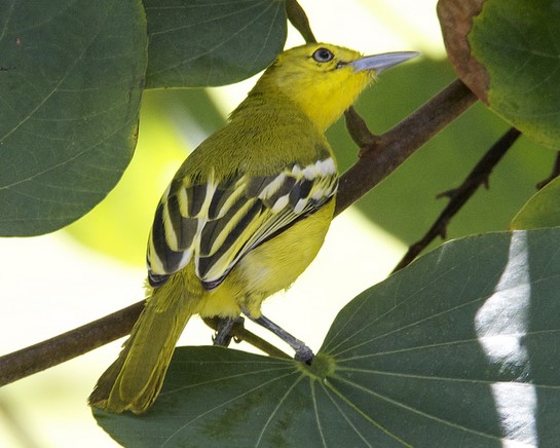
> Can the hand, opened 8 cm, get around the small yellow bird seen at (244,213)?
yes
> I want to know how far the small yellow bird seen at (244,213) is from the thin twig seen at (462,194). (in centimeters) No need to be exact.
The distance separating the small yellow bird seen at (244,213) and the thin twig seen at (462,194) is roughly 8 cm.
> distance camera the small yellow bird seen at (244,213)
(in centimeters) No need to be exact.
Measured from the camera, the small yellow bird seen at (244,213) is 43 cm away.
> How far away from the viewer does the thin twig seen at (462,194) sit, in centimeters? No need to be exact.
The distance between the lens and the thin twig seen at (462,194) is 47 cm.
